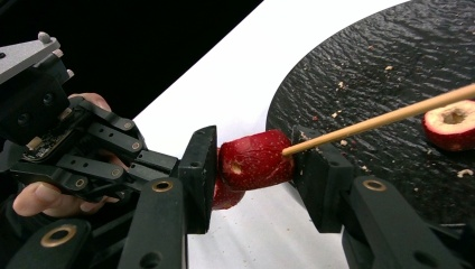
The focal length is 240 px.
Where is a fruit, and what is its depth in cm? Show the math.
Location: (255, 167)
Opposite edges: (220, 171), (282, 154)
Apparent size = √((282 − 220)² + (171 − 154)²) = 64 px
Real size ≈ 2.4 cm
Distance from the camera = focal length × real size ÷ apparent size = 240 × 2.4 ÷ 64 = 9.0 cm
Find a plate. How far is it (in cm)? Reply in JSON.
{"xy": [398, 58], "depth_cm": 20.1}
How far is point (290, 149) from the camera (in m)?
0.089
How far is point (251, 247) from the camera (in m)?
0.184
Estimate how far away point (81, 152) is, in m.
0.177
